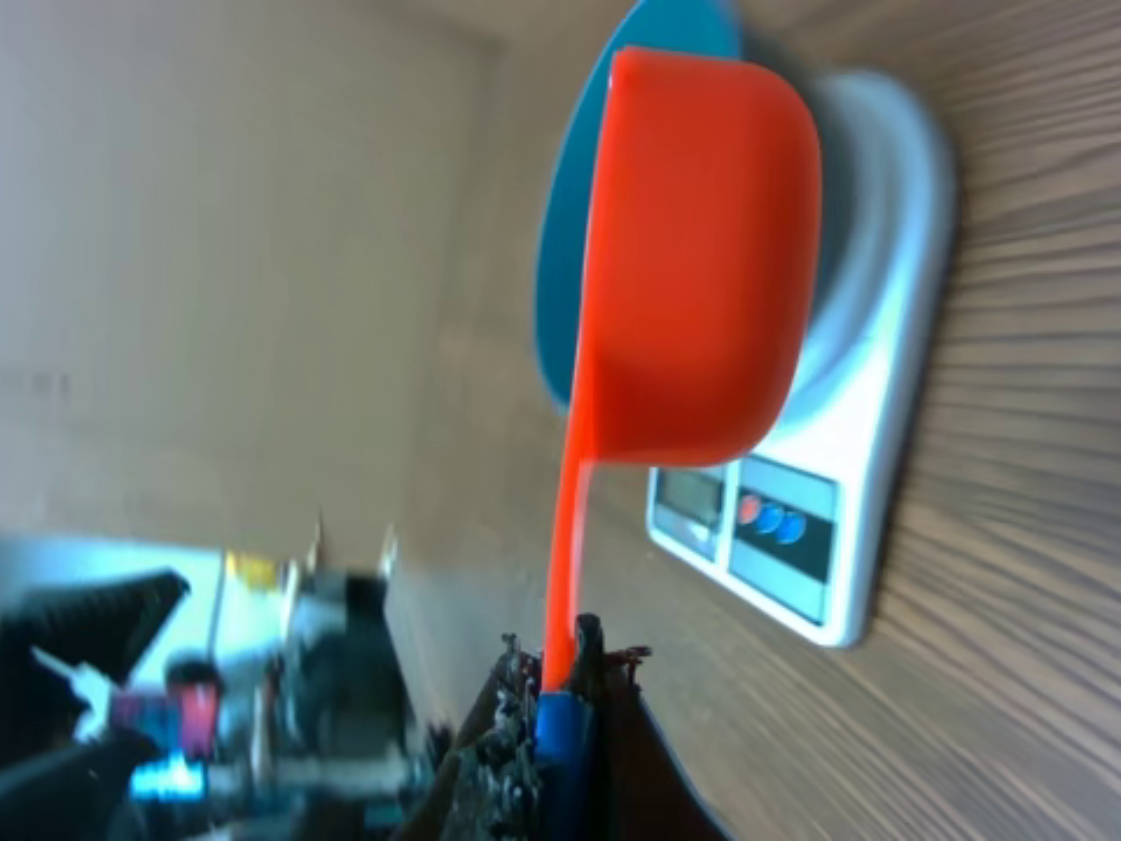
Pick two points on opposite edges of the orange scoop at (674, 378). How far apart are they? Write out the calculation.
Actual size ≈ 2.8 cm
Edges: (576, 367), (785, 392)
Apparent size = √((785 - 576)² + (392 - 367)²) = 210 px
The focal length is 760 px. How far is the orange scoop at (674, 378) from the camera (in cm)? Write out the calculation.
Distance from the camera = focal length × actual size / apparent size = 760 × 2.8 / 210 = 10.1 cm
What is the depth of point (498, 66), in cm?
100.9
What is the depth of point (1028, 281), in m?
0.243
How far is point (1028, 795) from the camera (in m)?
0.214
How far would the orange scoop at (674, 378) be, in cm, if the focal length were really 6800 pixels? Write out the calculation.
Distance from the camera = focal length × actual size / apparent size = 6800 × 2.8 / 210 = 90.7 cm
